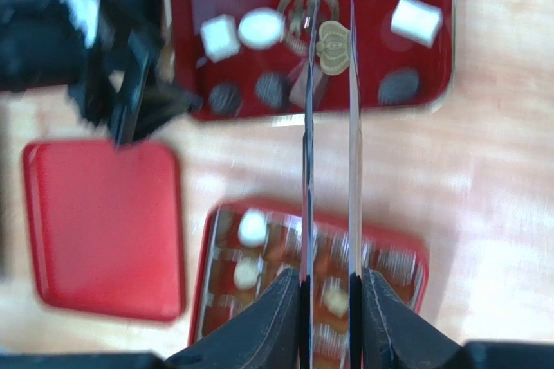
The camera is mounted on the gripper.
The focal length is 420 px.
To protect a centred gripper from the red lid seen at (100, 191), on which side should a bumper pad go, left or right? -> Left
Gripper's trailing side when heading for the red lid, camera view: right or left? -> Right
